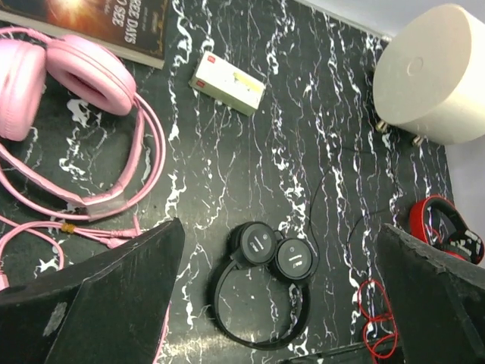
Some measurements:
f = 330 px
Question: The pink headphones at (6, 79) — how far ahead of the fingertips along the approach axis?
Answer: 19.8 centimetres

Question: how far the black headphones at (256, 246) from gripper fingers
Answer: 34.7 centimetres

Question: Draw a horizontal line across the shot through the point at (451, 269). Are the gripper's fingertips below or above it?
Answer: above

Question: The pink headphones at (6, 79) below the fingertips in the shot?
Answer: no

